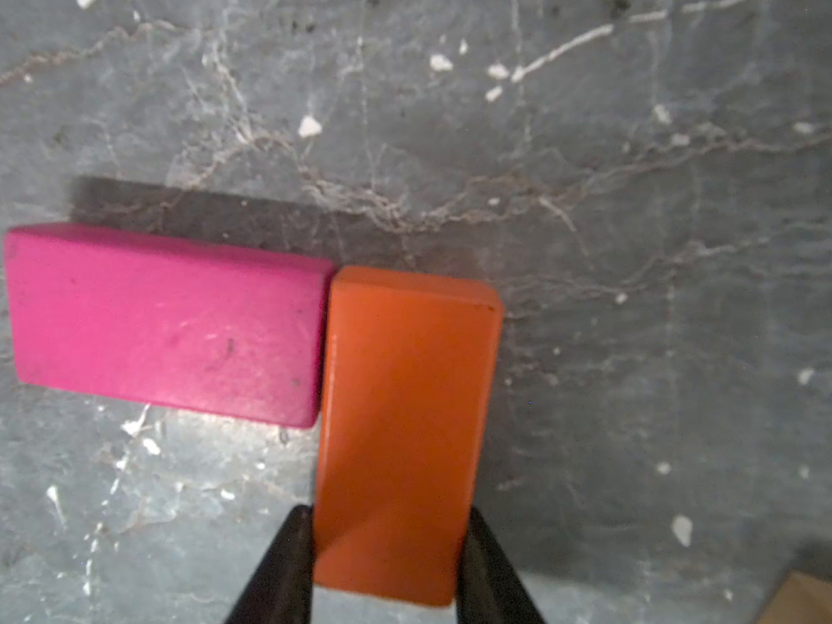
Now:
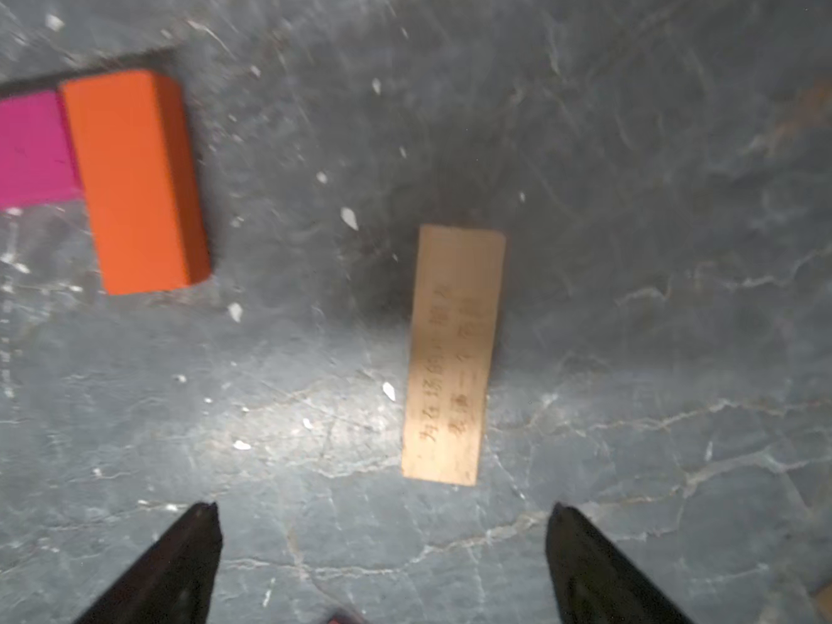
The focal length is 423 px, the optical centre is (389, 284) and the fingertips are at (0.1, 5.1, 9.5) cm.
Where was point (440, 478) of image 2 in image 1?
out of view
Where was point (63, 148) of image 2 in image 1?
[306, 363]
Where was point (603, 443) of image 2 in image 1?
out of view
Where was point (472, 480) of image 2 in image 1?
out of view
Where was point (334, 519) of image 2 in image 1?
out of view
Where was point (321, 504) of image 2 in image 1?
out of view
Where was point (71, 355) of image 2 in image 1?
[194, 571]
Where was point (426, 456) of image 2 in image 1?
out of view
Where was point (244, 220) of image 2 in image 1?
[520, 485]
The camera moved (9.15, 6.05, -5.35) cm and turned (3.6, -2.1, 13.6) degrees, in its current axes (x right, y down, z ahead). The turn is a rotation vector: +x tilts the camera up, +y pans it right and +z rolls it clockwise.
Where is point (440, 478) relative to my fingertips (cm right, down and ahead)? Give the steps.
Same point in image 1: out of view, so can't triangulate
Depth by eye ≈ 13.8 cm
Right of the camera ≈ 1.7 cm
Down from the camera ≈ 5.9 cm
Offset = (right, down, depth) − fingertips = (1.7, 5.9, 13.8) − (0.1, 5.1, 9.5) = (1.6, 0.8, 4.3) cm
Is that point where the fingertips would close? no
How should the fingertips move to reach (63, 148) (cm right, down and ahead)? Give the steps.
Same point in image 1: (306, 363)
Lens distortion: small
Corrected for the turn = (306, 363) rotated by (-3.6, 2.1, -13.6) degrees = (345, 406)
Disparity in x = 345 − 63 = 282 px
Pixels from centre = 345 − 389 = -44 px
Depth = (focal length × move right − pixels from centre × move ahead) ÷ disparity = (423 × 9.15 − (-44) × (-5.35)) ÷ 282 = (3870.45 − 235.4) ÷ 282 = 3635.05 ÷ 282 = 12.9 cm
Right of the camera ≈ -9.9 cm
Down from the camera ≈ -3.9 cm
Offset = (right, down, depth) − fingertips = (-9.9, -3.9, 12.9) − (0.1, 5.1, 9.5) = (-10.0, -9.0, 3.4) cm
Is that point where the fingertips would close? no
